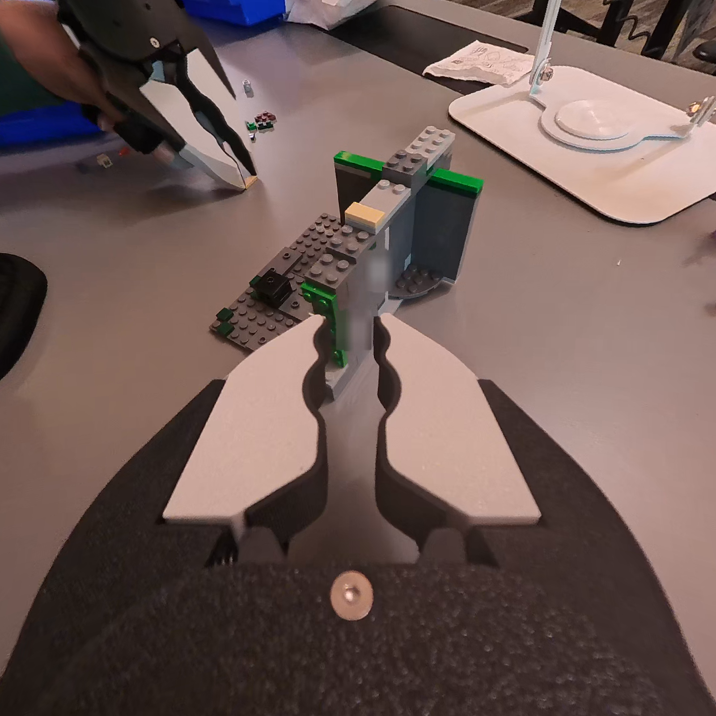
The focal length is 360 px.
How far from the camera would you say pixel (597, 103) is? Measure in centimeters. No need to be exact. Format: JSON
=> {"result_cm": 32}
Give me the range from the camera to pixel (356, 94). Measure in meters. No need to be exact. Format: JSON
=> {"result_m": 0.39}
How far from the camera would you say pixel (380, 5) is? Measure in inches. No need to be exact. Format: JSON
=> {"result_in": 21}
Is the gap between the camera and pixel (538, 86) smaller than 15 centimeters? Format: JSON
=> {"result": false}
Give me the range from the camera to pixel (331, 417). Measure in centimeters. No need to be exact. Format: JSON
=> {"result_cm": 20}
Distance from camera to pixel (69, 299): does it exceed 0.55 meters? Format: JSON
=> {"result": false}
